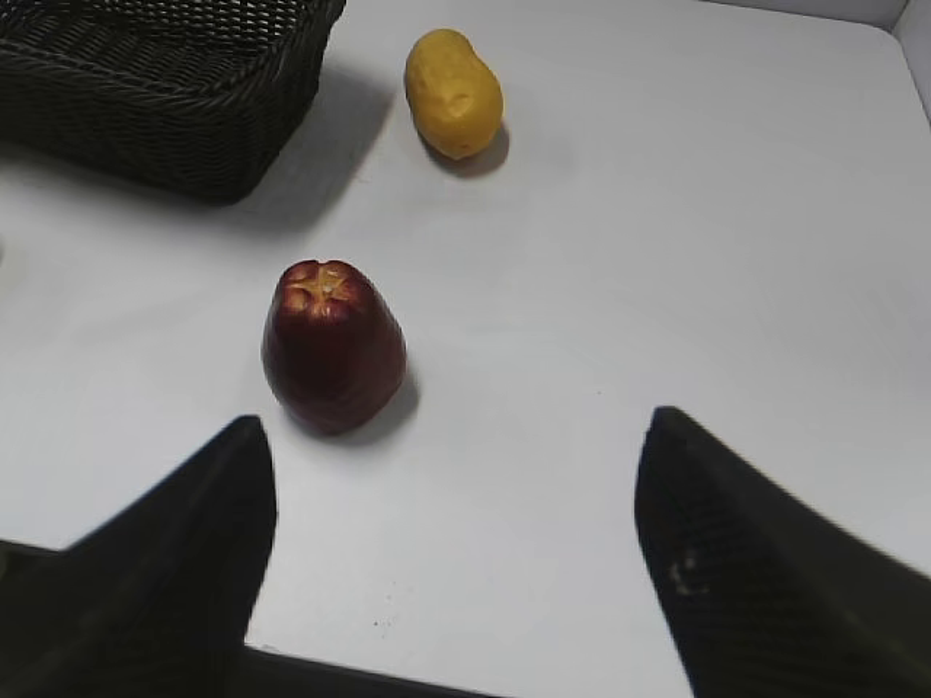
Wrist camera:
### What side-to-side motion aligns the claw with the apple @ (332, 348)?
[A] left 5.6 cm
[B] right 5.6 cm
A

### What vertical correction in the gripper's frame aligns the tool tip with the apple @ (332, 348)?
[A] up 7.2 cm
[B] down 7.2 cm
B

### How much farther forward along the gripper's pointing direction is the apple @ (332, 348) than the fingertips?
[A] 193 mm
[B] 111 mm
A

